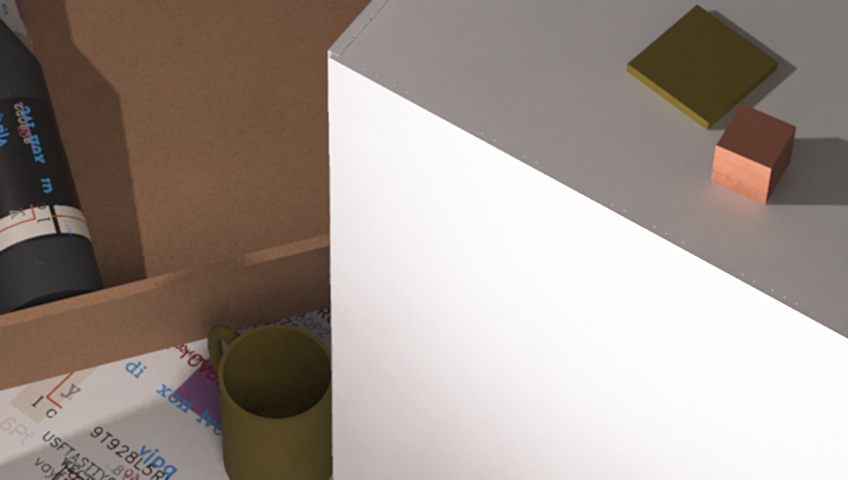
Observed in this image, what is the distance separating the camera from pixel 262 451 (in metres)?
2.299

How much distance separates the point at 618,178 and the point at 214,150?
2.731 feet

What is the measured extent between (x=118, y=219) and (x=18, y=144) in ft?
0.382

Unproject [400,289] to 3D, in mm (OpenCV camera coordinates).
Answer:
(-13, 27, 1891)

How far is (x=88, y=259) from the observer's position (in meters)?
2.385

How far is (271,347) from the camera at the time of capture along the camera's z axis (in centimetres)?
233.0

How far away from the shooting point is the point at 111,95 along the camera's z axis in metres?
2.548

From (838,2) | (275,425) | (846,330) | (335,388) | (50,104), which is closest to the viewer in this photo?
(846,330)

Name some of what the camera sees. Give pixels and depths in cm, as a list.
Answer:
- tile [702, 66]: 176.0 cm

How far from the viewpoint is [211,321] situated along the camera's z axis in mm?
2414

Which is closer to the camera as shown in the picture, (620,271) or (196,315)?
(620,271)

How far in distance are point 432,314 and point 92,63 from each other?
0.740 m

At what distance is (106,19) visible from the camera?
8.496 feet

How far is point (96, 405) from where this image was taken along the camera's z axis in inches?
94.32

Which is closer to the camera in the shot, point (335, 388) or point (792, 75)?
point (792, 75)

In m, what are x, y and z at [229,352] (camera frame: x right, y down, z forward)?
(-0.128, 0.074, 2.300)

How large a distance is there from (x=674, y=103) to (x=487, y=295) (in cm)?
16.2

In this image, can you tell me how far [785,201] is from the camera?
172.0cm
